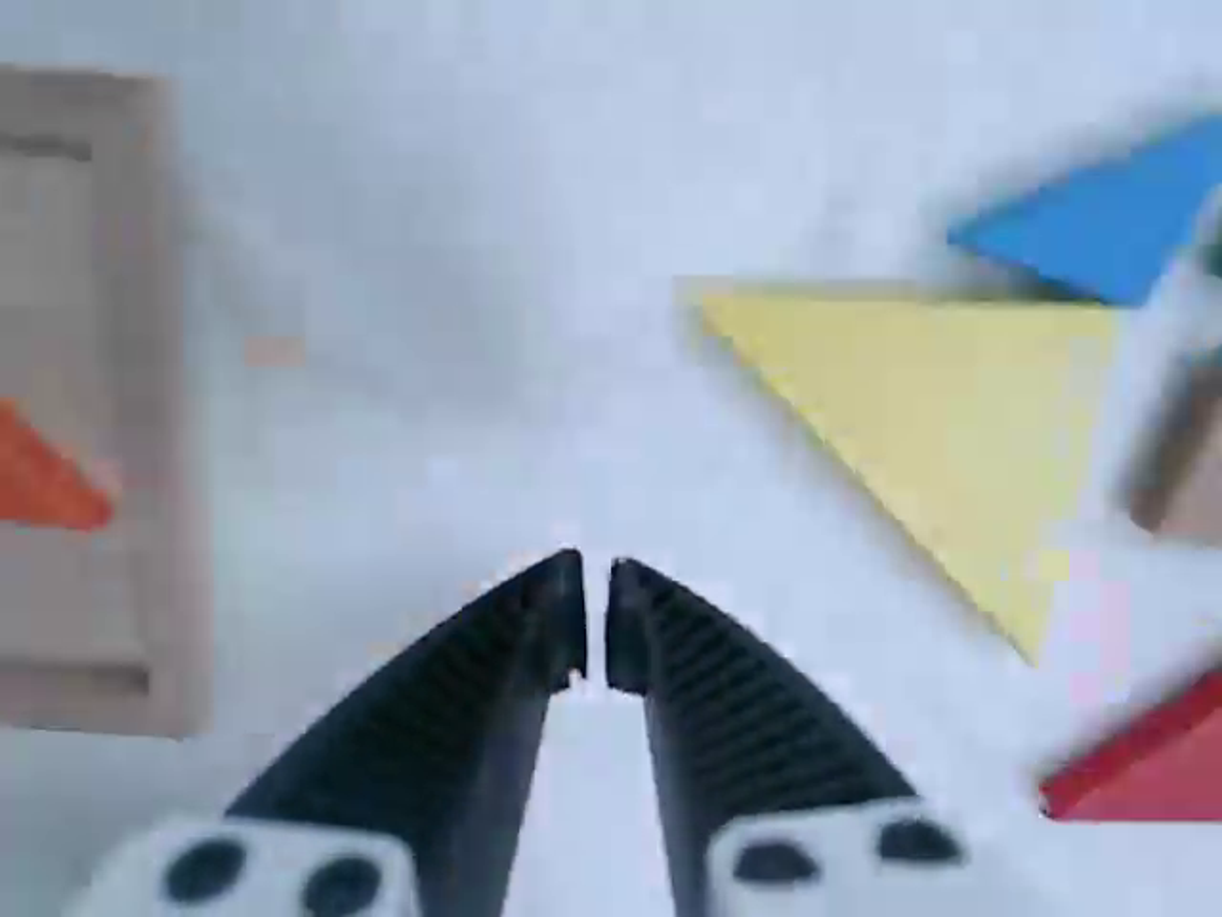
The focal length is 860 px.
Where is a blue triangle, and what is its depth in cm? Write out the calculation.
Pixel: (1117, 213)
Edge pixels: (1078, 164), (1137, 303)
Size in pixels = √((1137 - 1078)² + (303 - 164)²) = 151 px
Physical size ≈ 2.3 cm
Depth = focal length · physical size / size in pixels = 860 · 2.3 / 151 = 13.1 cm
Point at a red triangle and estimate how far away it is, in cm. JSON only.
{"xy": [1146, 774], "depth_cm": 16.1}
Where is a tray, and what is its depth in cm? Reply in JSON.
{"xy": [77, 402], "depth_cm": 15.0}
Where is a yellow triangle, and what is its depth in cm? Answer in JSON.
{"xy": [936, 430], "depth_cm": 14.1}
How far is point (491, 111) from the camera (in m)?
0.134
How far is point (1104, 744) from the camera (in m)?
0.168
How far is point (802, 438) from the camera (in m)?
0.150
